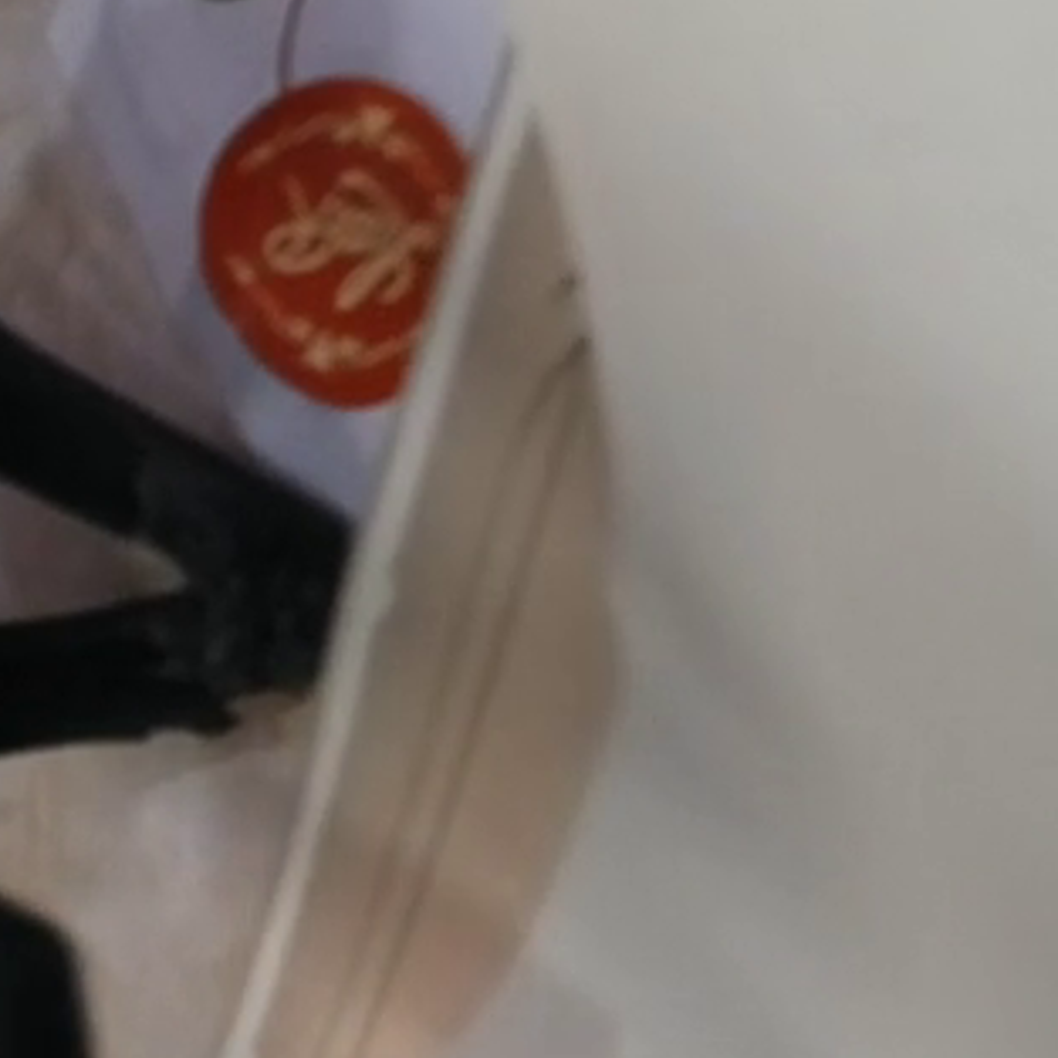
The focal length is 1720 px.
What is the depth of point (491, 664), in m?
0.143
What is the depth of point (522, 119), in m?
0.141
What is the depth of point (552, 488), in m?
0.139
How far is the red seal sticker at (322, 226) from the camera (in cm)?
15.7
